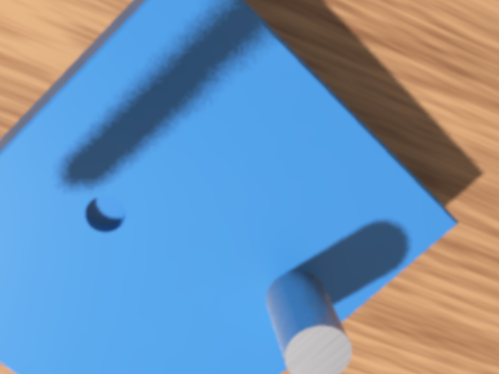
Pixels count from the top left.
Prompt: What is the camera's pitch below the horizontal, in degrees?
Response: 65°

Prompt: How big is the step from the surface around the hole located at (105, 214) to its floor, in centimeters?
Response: 0.3 centimetres

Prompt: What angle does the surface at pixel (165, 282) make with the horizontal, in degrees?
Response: 0°

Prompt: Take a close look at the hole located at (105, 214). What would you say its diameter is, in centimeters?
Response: 0.8 centimetres

